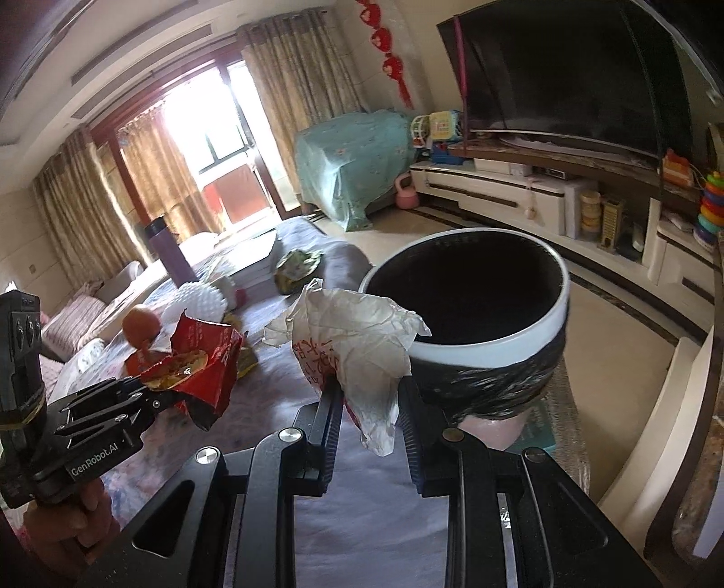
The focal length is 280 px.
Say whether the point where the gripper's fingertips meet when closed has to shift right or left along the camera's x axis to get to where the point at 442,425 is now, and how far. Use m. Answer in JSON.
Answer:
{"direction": "right", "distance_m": 0.023}

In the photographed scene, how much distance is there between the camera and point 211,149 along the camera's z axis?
2626mm

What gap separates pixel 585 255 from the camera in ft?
2.517

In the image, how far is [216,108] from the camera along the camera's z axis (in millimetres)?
2299

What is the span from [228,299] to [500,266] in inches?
13.50

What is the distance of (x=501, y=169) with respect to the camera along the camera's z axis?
101.0 cm

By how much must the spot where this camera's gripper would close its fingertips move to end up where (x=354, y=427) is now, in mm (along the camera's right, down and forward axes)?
(-9, 42, 48)

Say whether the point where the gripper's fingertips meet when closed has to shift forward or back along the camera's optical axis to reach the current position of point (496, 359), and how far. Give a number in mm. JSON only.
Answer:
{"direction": "forward", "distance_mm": 32}

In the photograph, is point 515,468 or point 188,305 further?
point 188,305

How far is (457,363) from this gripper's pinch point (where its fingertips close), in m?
0.070

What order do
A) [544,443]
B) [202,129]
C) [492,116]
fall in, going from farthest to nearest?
[202,129]
[492,116]
[544,443]

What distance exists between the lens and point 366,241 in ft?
5.212

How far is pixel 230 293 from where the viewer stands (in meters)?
0.352

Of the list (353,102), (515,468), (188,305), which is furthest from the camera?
(353,102)

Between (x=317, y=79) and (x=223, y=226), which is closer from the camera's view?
(x=317, y=79)

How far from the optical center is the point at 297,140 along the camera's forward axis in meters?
1.952

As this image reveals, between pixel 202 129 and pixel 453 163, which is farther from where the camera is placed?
pixel 202 129

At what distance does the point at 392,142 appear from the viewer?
156.3 centimetres

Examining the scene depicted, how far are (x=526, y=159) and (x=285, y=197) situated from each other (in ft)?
7.001

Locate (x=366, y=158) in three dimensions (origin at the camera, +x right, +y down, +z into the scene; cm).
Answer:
(-0.1, -95.6, 157.4)

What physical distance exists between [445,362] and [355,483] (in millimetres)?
95

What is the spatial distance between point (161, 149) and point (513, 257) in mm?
3721

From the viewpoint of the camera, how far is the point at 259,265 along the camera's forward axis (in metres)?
0.407

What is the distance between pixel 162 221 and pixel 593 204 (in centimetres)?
126.4

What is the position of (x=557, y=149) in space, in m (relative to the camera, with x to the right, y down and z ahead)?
(0.705, -0.597, 0.726)

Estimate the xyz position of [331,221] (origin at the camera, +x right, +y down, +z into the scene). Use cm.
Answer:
(-27.1, -68.3, 205.8)

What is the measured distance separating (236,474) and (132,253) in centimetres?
273.3
